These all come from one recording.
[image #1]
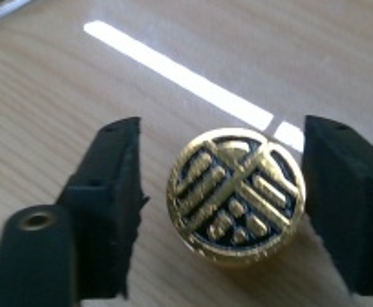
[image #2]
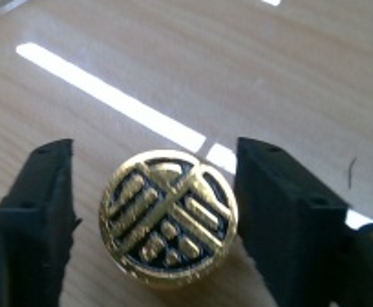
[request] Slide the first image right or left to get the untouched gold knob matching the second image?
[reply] left
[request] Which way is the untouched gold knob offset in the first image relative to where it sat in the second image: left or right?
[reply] right
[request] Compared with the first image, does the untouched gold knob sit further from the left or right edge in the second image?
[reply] right
